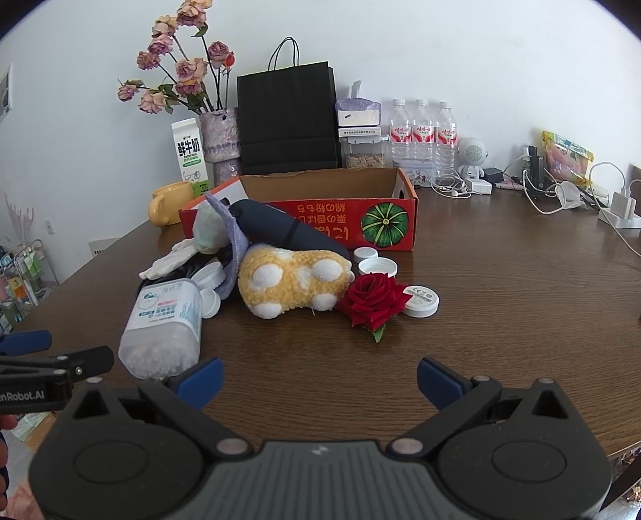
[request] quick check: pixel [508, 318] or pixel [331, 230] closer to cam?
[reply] Pixel [508, 318].
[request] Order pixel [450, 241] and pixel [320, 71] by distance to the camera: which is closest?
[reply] Pixel [450, 241].
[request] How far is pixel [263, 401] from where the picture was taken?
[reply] ~7.7 inches.
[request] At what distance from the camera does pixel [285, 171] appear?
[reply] ~28.7 inches.
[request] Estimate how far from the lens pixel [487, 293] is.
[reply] ~11.1 inches.
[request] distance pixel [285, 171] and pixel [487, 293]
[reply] ~23.8 inches.
